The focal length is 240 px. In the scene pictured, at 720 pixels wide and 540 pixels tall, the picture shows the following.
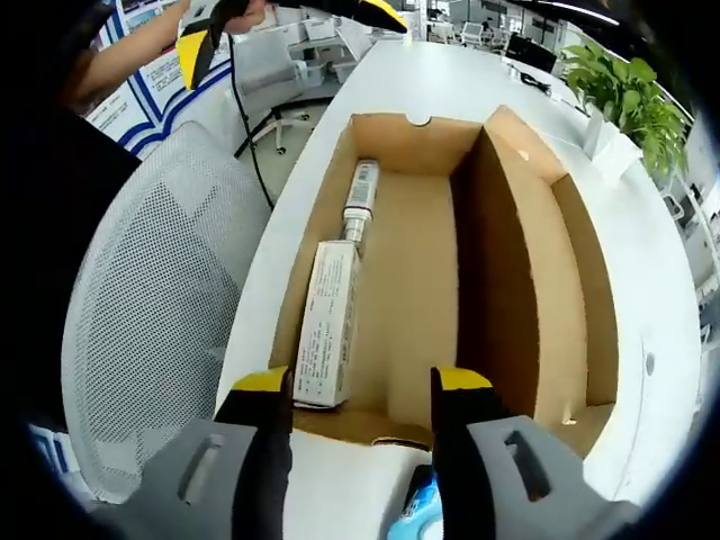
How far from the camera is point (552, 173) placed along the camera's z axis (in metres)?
0.231

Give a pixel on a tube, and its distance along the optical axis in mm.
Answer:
(358,197), 242 mm

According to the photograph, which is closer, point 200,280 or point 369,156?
point 200,280

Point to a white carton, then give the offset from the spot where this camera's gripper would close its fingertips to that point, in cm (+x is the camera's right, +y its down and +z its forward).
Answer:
(326, 326), offset (-3.3, -1.6, 2.2)

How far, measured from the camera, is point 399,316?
0.211 meters

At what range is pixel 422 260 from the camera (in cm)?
23.5

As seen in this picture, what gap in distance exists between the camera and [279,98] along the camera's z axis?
50.75 inches

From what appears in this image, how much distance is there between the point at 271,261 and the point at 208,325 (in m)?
0.127

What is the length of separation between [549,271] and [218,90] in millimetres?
1973

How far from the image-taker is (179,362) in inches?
8.23

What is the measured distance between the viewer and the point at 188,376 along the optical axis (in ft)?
0.711

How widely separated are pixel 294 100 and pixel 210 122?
97.9cm

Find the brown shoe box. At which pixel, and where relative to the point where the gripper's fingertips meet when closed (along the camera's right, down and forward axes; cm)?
(478,259), offset (10.4, -6.2, 8.6)

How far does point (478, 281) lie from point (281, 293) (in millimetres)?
197

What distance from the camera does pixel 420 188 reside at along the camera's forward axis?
280 mm

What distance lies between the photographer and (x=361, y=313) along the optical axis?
8.48 inches

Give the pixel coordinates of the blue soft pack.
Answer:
(411, 512)

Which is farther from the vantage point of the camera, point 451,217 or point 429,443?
point 451,217

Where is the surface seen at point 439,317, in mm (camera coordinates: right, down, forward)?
(72, 48, 207)

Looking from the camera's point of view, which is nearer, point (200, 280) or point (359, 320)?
point (359, 320)

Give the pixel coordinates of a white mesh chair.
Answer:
(146, 338)

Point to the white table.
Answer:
(664, 259)

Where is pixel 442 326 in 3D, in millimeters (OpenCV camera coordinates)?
(74, 55, 202)
